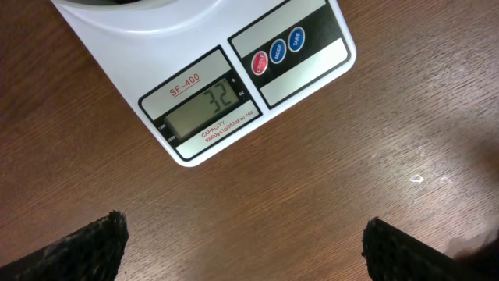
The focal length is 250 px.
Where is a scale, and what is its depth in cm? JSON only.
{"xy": [212, 62], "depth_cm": 16.8}
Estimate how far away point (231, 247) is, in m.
0.23
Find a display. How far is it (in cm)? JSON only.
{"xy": [217, 100], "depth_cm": 17.7}
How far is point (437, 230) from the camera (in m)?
0.23
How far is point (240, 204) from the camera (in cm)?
21.7
